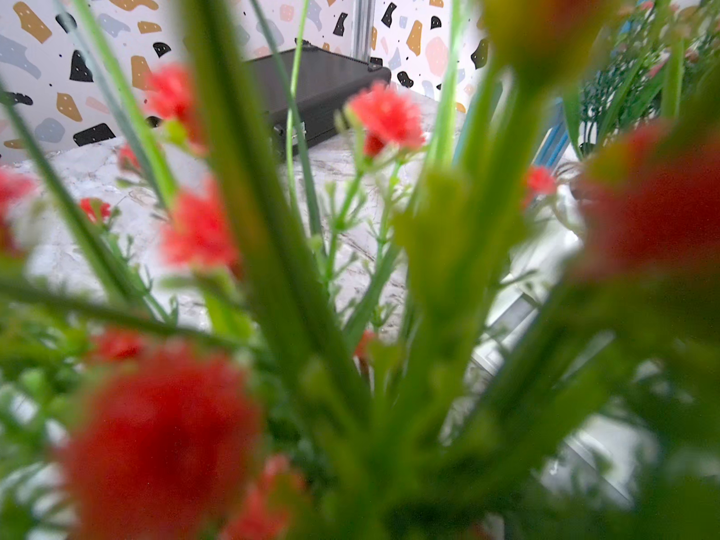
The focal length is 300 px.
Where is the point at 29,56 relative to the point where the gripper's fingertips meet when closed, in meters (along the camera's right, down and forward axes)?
(-0.460, -0.333, 0.289)

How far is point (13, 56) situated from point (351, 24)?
0.601m

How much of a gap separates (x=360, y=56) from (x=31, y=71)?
0.606m

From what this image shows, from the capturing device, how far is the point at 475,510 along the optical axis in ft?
0.228

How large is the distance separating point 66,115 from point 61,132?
0.093 ft

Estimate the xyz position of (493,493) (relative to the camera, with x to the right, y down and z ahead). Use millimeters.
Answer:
(29, 45, 69)

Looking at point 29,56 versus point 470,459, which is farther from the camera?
point 29,56

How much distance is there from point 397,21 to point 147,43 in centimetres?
48.0

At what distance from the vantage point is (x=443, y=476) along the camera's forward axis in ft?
0.191

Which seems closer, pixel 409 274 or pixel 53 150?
pixel 409 274

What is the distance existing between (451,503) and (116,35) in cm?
66.5

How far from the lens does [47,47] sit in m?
0.391

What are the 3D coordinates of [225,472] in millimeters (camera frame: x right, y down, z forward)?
(-24, 34, 53)

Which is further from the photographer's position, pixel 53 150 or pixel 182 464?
pixel 53 150

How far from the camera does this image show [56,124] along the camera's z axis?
1.439 feet

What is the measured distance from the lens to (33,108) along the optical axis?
413 millimetres

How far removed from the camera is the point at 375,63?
71.7cm

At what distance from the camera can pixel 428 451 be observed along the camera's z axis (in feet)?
0.195

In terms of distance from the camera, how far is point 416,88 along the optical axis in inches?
26.33

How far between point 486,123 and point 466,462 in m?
0.058

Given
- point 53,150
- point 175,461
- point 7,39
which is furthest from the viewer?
point 53,150

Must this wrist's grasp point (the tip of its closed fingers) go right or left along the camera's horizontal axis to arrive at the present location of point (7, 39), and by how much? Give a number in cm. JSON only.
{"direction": "left", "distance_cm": 46.9}

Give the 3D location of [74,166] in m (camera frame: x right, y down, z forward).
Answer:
(-0.387, -0.131, 0.375)

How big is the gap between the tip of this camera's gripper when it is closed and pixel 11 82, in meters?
0.643

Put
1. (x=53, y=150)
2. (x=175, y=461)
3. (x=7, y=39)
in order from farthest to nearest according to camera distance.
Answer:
(x=53, y=150)
(x=7, y=39)
(x=175, y=461)

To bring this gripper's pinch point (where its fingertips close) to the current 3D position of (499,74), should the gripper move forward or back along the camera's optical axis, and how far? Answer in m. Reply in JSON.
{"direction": "back", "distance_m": 0.040}

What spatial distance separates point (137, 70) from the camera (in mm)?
473
